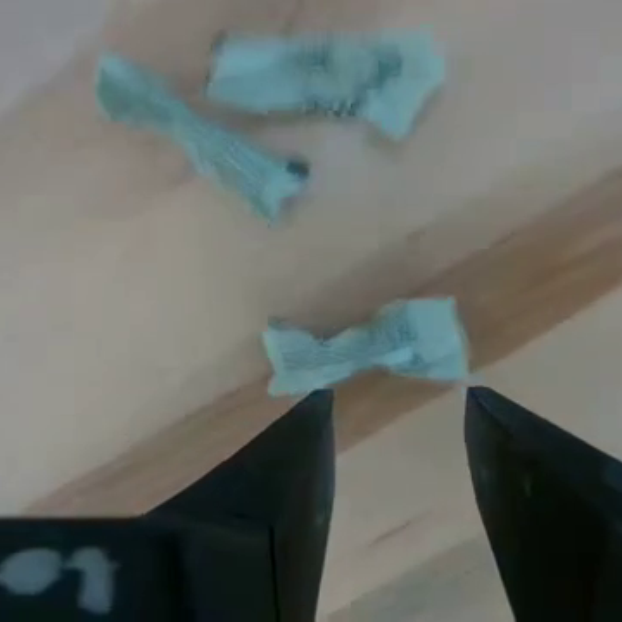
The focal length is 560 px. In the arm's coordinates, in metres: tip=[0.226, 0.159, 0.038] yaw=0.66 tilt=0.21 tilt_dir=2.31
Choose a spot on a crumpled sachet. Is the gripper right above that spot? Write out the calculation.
Crumpled sachet: pixel (368, 346)
Going straight down, the gripper lands at: (396, 368)
Gap right in the image ~ -0.007 m
Gap up in the image ~ 0.006 m
Image right, in the arm's axes = (cos(yaw), sin(yaw)) = (cos(0.66), sin(0.66)) = (0.790, 0.613)
Image up, in the arm's axes = (-sin(yaw), cos(yaw)) = (-0.613, 0.790)
Move = gap right * image right + gap up * image up = -0.007 * (0.790, 0.613) + 0.006 * (-0.613, 0.790) = (-0.009, 0.000) m
Target = tip + move = (0.226, 0.159) + (-0.009, 0.000) = (0.217, 0.159) m
Distance to move = sqrt((-0.009)**2 + 0.000**2) = 0.009 m
Lined up (within 0.02 m)? 0.009 < 0.02, so yes
